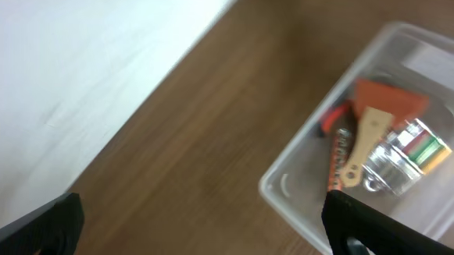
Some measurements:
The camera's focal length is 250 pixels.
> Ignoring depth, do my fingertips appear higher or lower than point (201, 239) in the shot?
higher
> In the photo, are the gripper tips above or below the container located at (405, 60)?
below
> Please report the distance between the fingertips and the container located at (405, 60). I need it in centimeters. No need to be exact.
44 centimeters
